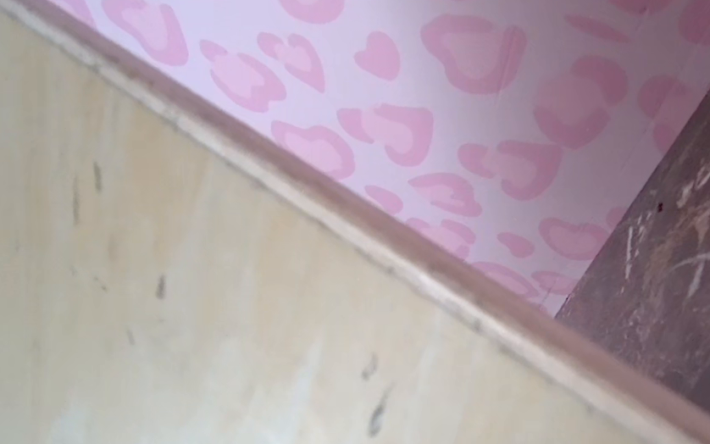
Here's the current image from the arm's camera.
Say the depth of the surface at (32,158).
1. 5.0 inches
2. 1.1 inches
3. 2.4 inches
1. 5.0 inches
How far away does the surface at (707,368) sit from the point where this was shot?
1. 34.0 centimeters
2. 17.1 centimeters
2. 17.1 centimeters
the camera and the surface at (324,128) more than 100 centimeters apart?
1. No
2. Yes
1. No
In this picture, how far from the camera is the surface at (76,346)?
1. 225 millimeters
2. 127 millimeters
2. 127 millimeters
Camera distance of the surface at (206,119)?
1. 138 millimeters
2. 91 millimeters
2. 91 millimeters
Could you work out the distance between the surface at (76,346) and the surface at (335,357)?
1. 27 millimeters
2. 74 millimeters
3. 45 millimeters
2. 74 millimeters
